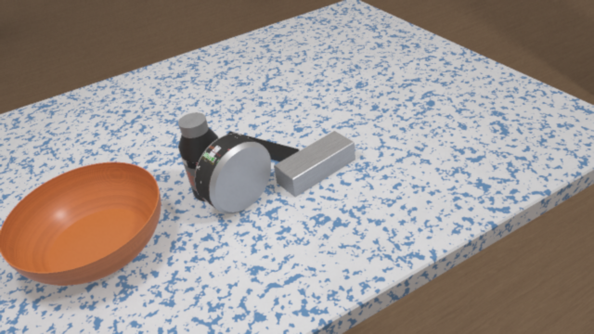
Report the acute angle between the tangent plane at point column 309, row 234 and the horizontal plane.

0°

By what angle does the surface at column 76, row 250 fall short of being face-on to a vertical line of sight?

0°

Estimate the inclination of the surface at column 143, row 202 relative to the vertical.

43°

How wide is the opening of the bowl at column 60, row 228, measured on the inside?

0.157 metres

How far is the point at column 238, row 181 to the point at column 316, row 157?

0.100 metres

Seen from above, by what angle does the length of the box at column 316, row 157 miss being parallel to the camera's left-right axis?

39°

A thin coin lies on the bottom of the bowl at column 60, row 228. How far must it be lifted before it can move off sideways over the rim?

0.048 metres

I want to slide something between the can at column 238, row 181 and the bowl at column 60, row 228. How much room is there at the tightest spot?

0.037 metres

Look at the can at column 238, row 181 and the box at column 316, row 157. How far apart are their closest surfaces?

0.007 metres

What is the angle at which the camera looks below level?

39°

